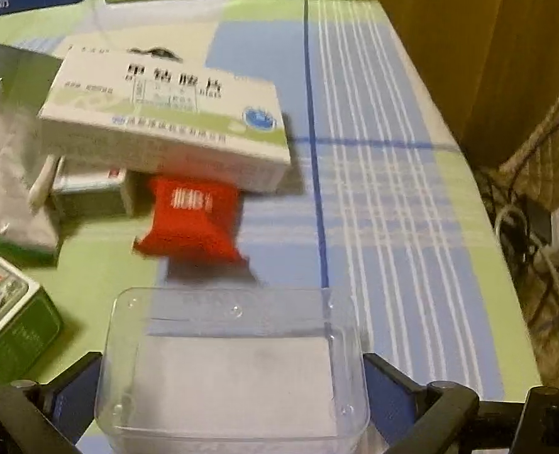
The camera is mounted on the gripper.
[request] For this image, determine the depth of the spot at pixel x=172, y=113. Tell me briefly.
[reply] Somewhere near 21.8 cm.
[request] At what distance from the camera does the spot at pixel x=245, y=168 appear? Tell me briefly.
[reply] About 22.7 cm.
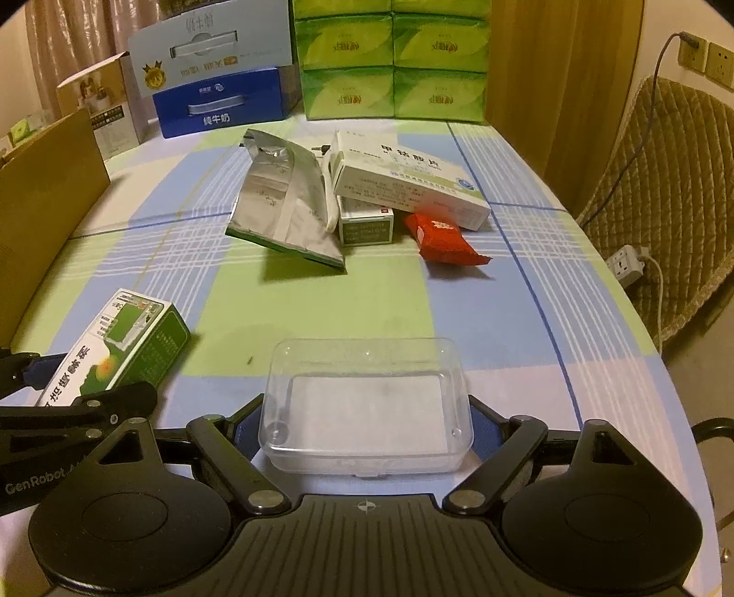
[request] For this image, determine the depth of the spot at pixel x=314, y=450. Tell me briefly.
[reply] Somewhere near 11.3 cm.
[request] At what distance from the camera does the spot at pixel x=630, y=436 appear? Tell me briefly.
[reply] About 14.3 cm.
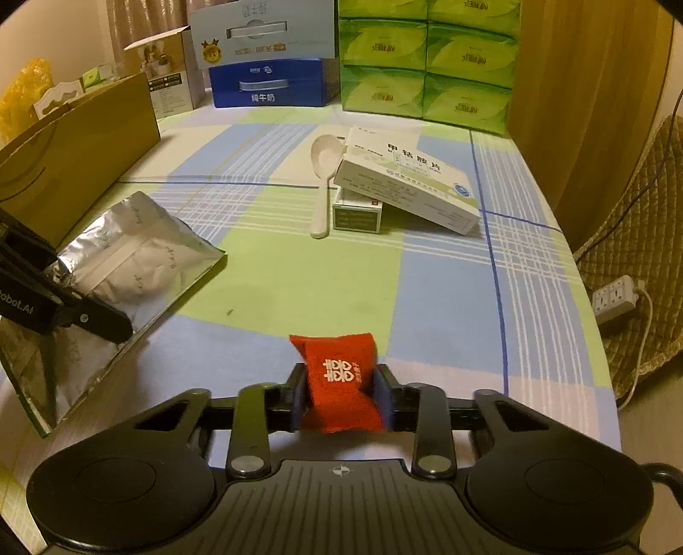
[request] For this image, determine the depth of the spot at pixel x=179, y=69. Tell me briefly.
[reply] Somewhere near 44.5 cm.
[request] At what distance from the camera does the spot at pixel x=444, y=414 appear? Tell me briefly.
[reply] About 7.8 cm.
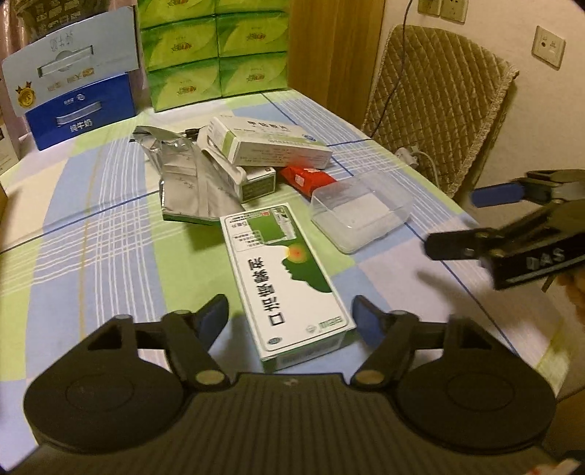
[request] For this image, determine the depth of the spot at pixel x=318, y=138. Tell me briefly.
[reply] Somewhere near 35.7 cm.
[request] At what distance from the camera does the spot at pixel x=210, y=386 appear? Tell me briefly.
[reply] About 5.7 cm.
